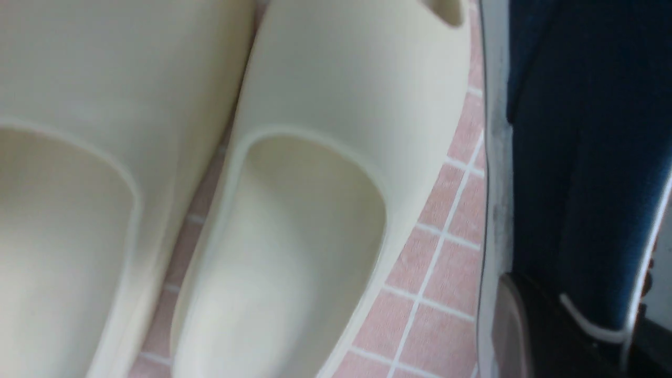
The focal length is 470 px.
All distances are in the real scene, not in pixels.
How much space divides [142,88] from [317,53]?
74 millimetres

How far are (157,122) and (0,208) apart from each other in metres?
0.105

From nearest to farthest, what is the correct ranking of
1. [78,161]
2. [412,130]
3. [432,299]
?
[412,130] < [78,161] < [432,299]

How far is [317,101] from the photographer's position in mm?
192

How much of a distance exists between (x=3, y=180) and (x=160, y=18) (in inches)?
4.52

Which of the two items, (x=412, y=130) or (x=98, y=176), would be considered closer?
(x=412, y=130)

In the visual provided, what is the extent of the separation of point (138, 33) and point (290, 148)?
0.086m

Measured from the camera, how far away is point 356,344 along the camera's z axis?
0.945 feet

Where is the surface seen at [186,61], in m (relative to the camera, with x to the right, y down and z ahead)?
(-0.064, -0.056, 0.204)

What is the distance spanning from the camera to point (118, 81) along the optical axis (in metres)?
0.194

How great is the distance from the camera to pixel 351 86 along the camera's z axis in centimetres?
19.3

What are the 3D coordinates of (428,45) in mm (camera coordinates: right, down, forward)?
(41, -65, 211)

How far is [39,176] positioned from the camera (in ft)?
0.781

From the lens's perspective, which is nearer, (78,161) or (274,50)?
(274,50)

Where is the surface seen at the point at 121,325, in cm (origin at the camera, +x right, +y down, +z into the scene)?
(-10.6, 6.6, 23.7)

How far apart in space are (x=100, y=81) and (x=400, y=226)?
14.0cm

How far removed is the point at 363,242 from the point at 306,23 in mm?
119

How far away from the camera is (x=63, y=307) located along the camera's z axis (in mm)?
251

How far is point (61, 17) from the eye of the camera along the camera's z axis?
0.194m

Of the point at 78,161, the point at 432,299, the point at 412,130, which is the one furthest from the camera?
the point at 432,299

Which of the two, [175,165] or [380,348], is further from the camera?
[380,348]

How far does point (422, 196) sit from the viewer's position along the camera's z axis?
22.4 centimetres

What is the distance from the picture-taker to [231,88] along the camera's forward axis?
0.760 ft
